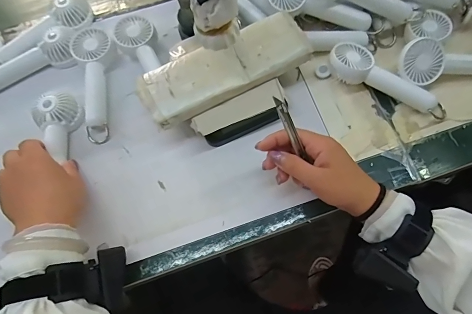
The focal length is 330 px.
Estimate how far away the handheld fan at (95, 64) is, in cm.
45.4
